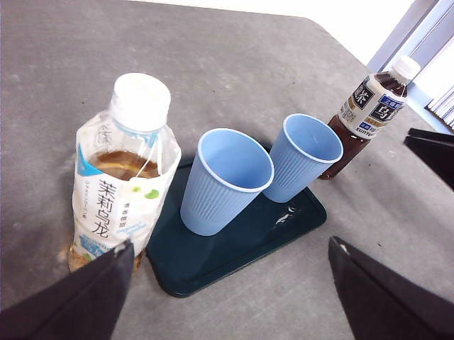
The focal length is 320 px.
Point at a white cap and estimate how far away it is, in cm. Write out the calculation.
Position in the image: (140, 97)
Edges: (112, 95), (167, 109)
Apparent size = sqrt((167 - 112)^2 + (109 - 95)^2) = 57 px
True size ≈ 2.9 cm
Distance from the camera = focal length * true size / apparent size = 320 * 2.9 / 57 = 16.3 cm
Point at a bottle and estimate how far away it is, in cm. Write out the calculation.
Position in the image: (379, 97)
Edges: (346, 101), (379, 129)
Apparent size = sqrt((379 - 346)^2 + (129 - 101)^2) = 43 px
True size ≈ 6.0 cm
Distance from the camera = focal length * true size / apparent size = 320 * 6.0 / 43 = 44.7 cm
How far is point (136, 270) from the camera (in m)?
0.317
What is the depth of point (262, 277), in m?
0.375
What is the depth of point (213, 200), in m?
0.314
